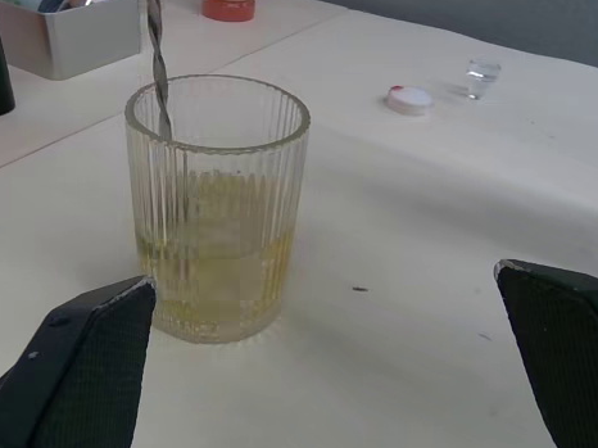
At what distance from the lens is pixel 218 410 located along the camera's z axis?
0.642ft

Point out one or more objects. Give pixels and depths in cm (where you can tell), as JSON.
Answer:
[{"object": "glass", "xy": [217, 207]}, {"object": "cap", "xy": [410, 99], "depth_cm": 44.5}]

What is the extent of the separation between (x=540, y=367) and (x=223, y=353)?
15.3 centimetres

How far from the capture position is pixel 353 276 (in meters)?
0.266

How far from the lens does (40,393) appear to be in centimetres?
6.0

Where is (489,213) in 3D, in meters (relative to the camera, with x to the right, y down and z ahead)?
(0.121, -0.007, 0.330)

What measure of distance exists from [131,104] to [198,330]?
9.4 cm

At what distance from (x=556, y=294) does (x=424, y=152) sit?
318 mm

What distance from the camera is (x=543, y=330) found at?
0.288 feet

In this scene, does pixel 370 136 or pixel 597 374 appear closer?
pixel 597 374

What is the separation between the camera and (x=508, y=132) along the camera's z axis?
439 mm

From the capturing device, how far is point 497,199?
34.5cm

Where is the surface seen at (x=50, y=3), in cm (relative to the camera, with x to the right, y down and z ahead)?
(-21.7, -19.3, 44.4)

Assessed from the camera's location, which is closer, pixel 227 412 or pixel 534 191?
pixel 227 412

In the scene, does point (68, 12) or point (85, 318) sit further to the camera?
point (68, 12)

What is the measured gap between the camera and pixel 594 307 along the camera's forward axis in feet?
0.245

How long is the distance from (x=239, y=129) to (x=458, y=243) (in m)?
0.151

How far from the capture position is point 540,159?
1.325 ft
